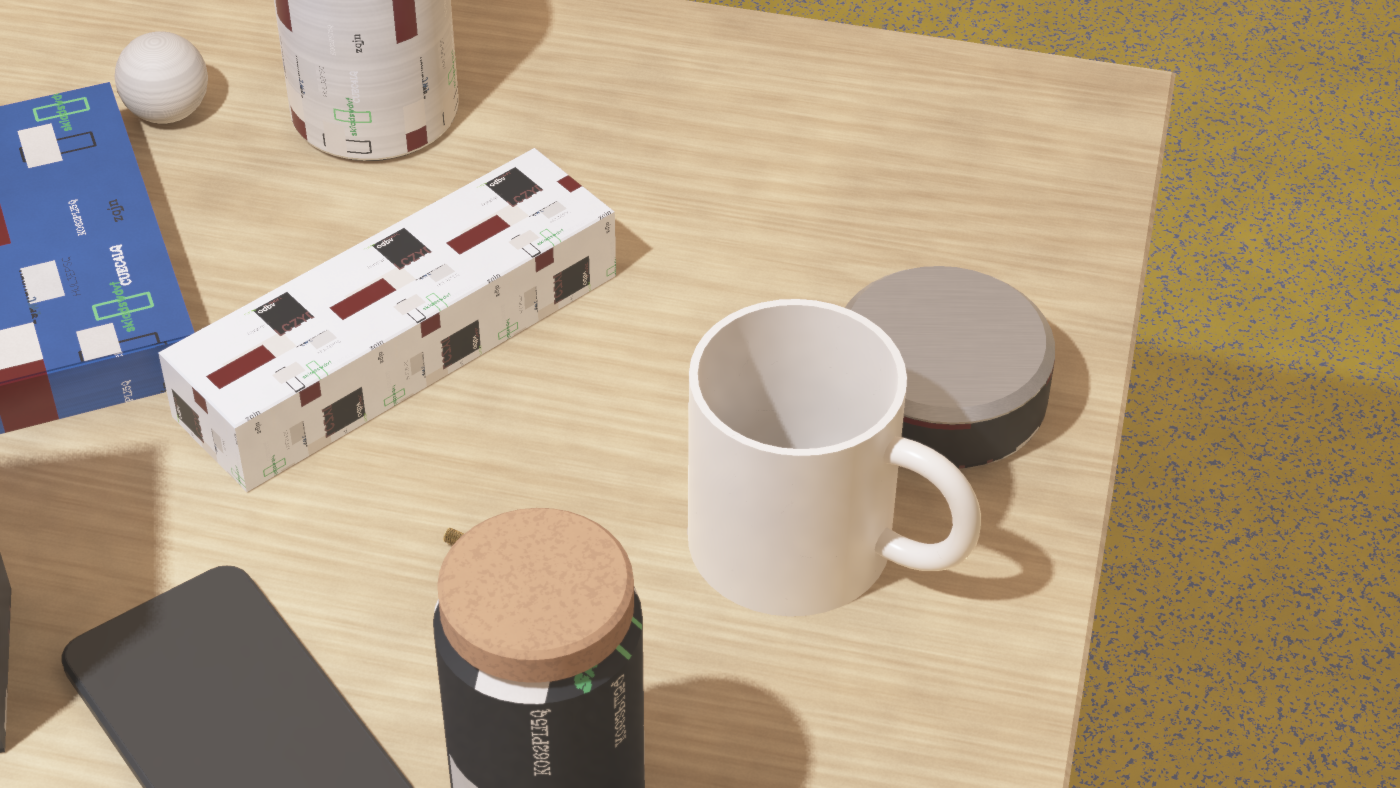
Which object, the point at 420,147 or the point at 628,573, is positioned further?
the point at 420,147

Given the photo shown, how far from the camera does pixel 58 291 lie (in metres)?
0.978

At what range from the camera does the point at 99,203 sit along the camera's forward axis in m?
1.014

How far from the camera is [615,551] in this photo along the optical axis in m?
0.756

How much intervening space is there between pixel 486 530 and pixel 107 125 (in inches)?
14.77

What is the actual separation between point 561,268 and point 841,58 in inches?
8.02

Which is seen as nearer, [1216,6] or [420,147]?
[420,147]

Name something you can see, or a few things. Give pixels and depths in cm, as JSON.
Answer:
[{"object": "can", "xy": [965, 359], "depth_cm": 94.4}, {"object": "jar", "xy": [540, 655], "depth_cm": 72.9}]

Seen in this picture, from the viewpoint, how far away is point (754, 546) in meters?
0.878

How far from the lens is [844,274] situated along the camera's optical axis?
3.369 ft

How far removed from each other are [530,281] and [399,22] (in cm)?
12.7

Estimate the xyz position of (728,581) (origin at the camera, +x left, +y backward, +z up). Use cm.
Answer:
(-1.0, -90.0, -6.8)

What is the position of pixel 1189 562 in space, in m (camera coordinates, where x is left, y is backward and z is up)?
(-0.338, -1.710, -0.116)

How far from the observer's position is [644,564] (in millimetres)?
919

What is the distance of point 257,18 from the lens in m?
1.141

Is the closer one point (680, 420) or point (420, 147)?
point (680, 420)

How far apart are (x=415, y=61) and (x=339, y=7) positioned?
45 millimetres

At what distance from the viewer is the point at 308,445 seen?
0.950 m
